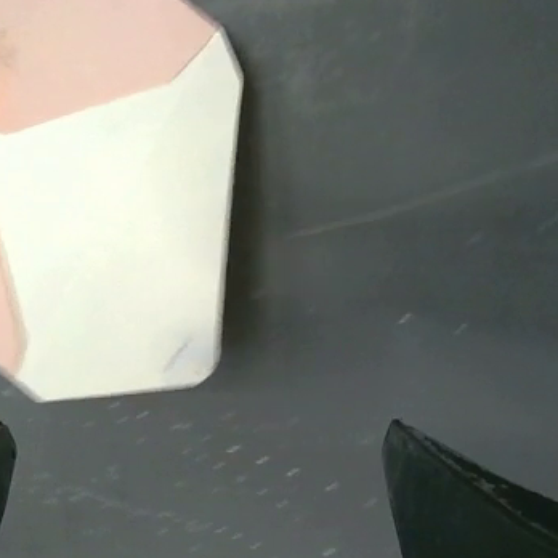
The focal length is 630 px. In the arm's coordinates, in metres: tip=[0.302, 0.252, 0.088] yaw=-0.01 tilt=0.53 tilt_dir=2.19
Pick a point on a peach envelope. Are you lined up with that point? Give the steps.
Peach envelope: at (29, 165)
Spot straight below the gripper: (271, 324)
Offset right in the picture ≈ -0.089 m
Offset up in the picture ≈ 0.046 m
Picture right, in the arm's axes = (cos(yaw), sin(yaw)) = (cos(-0.01), sin(-0.01)) = (1.000, -0.010)
Picture up, in the arm's axes = (-sin(yaw), cos(yaw)) = (0.010, 1.000)
Move = offset right × picture right + offset up × picture up = -0.089 × (1.000, -0.010) + 0.046 × (0.010, 1.000) = (-0.089, 0.047) m
New position = tip + move = (0.302, 0.252) + (-0.089, 0.047) = (0.213, 0.299) m
Length of the move = √((-0.089)² + 0.047²) = 0.101 m
Lined up (within 0.02 m)? 0.101 ≥ 0.02, so no
